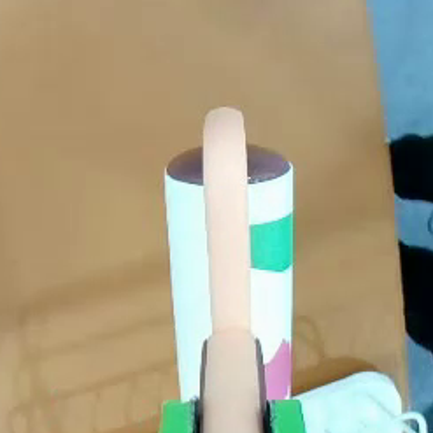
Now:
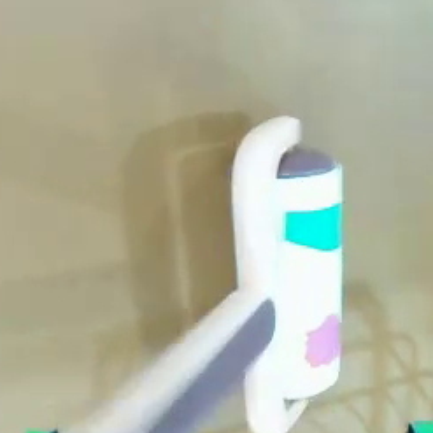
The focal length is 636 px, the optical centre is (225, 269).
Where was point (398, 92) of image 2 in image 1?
[221, 97]
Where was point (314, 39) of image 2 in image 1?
[142, 71]
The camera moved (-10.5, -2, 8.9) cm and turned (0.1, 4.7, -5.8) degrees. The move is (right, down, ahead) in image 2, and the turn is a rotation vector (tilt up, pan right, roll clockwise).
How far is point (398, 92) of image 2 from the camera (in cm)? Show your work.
Same point in image 1: (221, 97)
Lens distortion: too large to triangulate
Depth ≈ 28.6 cm
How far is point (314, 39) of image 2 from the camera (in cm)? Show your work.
Same point in image 1: (142, 71)
Lens distortion: too large to triangulate
Depth ≈ 26.3 cm
